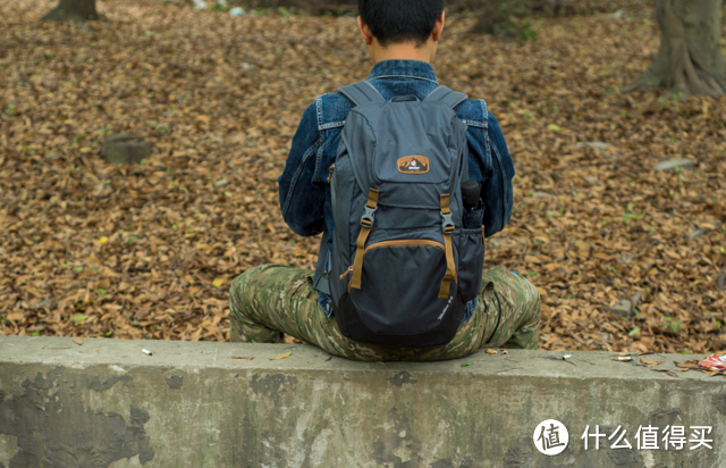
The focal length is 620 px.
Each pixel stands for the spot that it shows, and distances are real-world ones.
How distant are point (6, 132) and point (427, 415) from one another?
20.3ft

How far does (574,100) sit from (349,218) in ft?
21.5

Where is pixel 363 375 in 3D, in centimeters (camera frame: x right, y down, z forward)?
(0, 53, 232)

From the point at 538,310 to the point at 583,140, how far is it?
14.8ft

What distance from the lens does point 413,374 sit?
7.57 ft

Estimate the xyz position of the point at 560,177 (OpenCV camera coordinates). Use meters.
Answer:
(1.91, -0.54, 6.02)

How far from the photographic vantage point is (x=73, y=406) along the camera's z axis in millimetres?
2346

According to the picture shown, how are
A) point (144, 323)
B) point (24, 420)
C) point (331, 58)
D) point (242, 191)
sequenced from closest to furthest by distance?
1. point (24, 420)
2. point (144, 323)
3. point (242, 191)
4. point (331, 58)

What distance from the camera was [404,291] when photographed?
6.39ft

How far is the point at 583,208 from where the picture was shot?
547 centimetres

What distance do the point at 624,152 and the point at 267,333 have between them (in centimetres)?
494

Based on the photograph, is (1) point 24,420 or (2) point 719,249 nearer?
(1) point 24,420

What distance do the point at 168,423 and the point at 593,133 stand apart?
5.89 metres

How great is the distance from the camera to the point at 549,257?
4773 millimetres

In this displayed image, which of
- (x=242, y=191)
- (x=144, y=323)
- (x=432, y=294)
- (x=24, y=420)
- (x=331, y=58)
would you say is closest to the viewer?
(x=432, y=294)

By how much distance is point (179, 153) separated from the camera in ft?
21.0

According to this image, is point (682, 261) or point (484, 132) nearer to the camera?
point (484, 132)

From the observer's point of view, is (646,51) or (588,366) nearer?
(588,366)

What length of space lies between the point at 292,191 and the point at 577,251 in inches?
122

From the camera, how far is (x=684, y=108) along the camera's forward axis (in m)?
7.29

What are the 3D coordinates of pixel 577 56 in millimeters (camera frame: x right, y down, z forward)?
(3334, -2753, 9672)

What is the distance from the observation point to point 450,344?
93.0 inches

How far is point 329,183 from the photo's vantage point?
2311 millimetres
